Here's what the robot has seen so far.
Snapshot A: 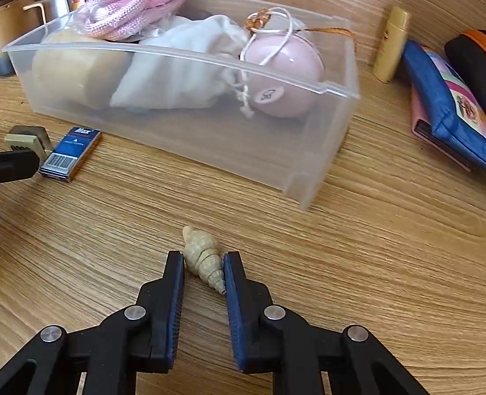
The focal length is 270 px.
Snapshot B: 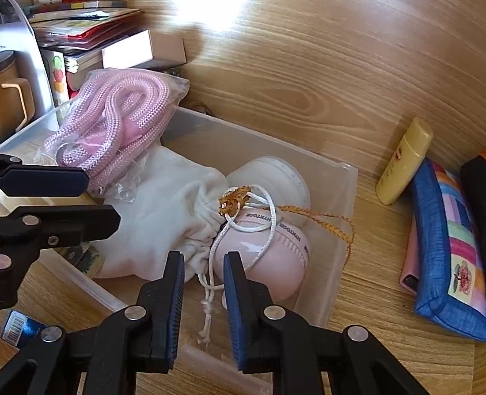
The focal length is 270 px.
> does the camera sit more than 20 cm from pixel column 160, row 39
yes
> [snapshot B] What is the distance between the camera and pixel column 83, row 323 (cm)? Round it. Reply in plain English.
Pixel column 83, row 323 sits about 15 cm away.
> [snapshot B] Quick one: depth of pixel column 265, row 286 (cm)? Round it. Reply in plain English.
Depth: 10 cm.
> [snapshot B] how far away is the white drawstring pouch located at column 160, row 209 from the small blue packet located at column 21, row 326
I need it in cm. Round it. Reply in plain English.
About 13 cm apart.
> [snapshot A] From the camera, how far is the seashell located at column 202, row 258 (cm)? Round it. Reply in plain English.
Around 12 cm.
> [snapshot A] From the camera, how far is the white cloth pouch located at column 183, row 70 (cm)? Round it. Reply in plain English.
Depth: 12 cm.
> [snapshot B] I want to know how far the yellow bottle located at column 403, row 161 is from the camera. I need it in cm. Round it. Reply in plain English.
25 cm from the camera.
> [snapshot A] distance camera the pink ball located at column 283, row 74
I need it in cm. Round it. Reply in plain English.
About 10 cm.
